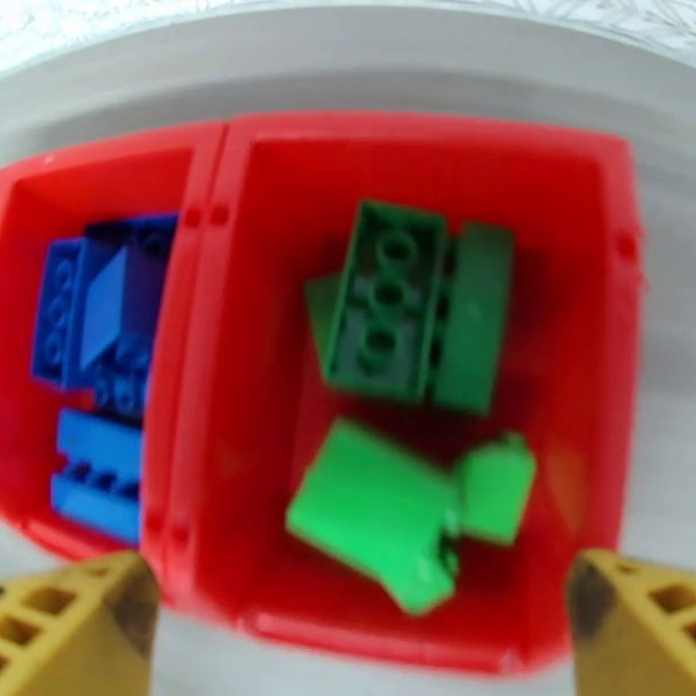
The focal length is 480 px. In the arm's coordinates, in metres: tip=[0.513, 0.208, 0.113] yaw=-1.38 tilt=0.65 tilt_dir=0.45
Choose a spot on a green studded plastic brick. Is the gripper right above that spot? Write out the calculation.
Green studded plastic brick: at (372, 504)
Where the gripper would land: (399, 551)
Offset right in the picture ≈ -0.008 m
Offset up in the picture ≈ 0.014 m
Picture right, in the arm's axes = (cos(yaw), sin(yaw)) = (cos(-1.38), sin(-1.38)) = (0.190, -0.982)
Picture up, in the arm's axes = (-sin(yaw), cos(yaw)) = (0.982, 0.190)
Move = offset right · picture right + offset up · picture up = -0.008 · (0.190, -0.982) + 0.014 · (0.982, 0.190) = (0.012, 0.011) m
Target = tip + move = (0.513, 0.208) + (0.012, 0.011) = (0.525, 0.219) m
Distance to move = √(0.012² + 0.011²) = 0.016 m
Lined up (within 0.02 m)? 0.016 < 0.02, so yes
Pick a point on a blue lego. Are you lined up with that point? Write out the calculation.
Blue lego: at (73, 259)
Where the gripper would land: (399, 551)
Offset right in the picture ≈ -0.146 m
Offset up in the picture ≈ 0.104 m
Picture right, in the arm's axes = (cos(yaw), sin(yaw)) = (cos(-1.38), sin(-1.38)) = (0.190, -0.982)
Picture up, in the arm's axes = (-sin(yaw), cos(yaw)) = (0.982, 0.190)
Move = offset right · picture right + offset up · picture up = -0.146 · (0.190, -0.982) + 0.104 · (0.982, 0.190) = (0.074, 0.163) m
Target = tip + move = (0.513, 0.208) + (0.074, 0.163) = (0.587, 0.371) m
Distance to move = √(0.074² + 0.163²) = 0.179 m
Lined up (within 0.02 m)? 0.179 ≥ 0.02, so no
